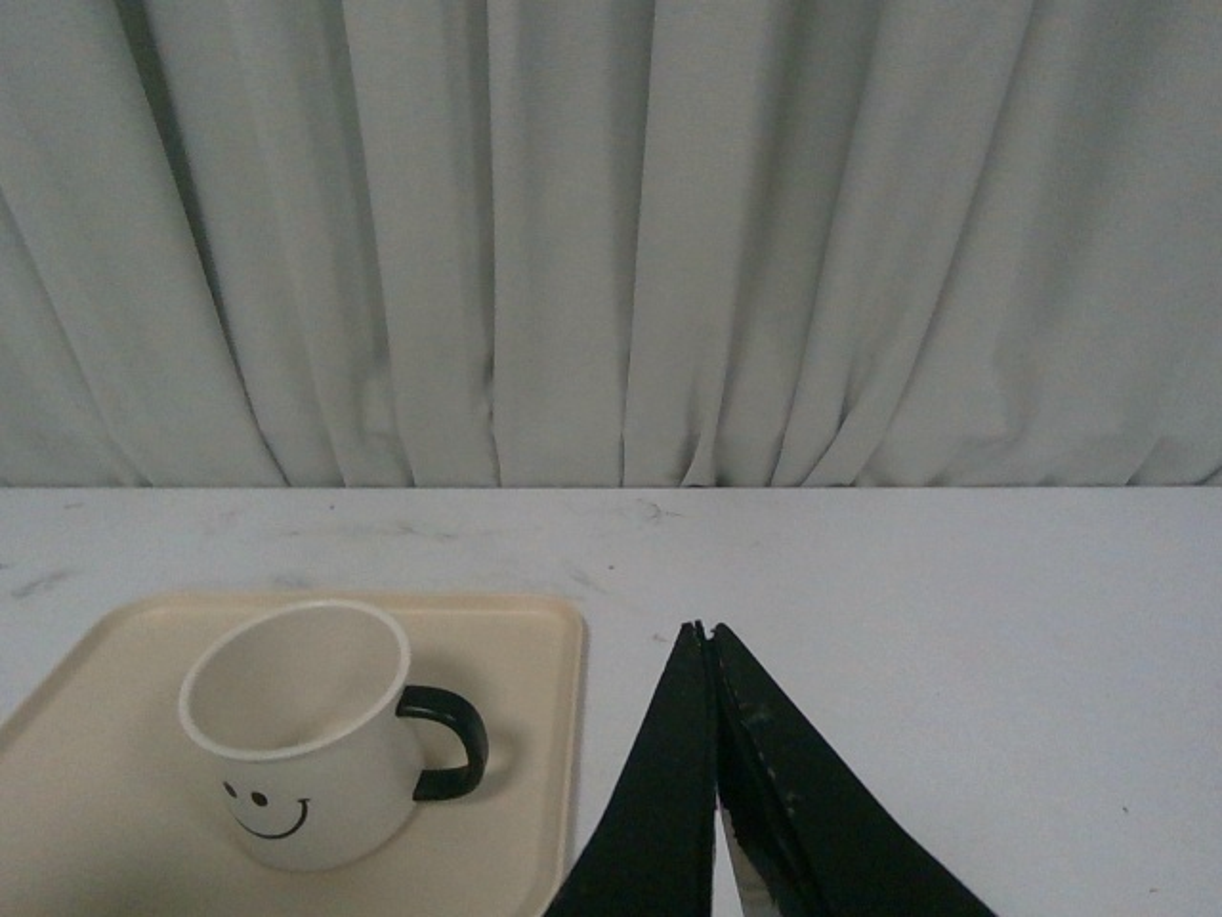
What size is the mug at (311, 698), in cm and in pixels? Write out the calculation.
Real span ≈ 11.7 cm
Opposite edges: (263, 618), (393, 834)
Span in pixels = √((393 − 263)² + (834 − 618)²) = 252 px
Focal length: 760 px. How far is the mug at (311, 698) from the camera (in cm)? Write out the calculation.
Distance from the camera = focal length × real span ÷ span in pixels = 760 × 11.7 ÷ 252 = 35.3 cm
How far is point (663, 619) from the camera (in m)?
0.49
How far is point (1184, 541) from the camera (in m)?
0.56
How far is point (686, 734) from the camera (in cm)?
7.6
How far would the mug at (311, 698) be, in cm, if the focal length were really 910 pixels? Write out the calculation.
Distance from the camera = focal length × real span ÷ span in pixels = 910 × 11.7 ÷ 252 = 42.2 cm
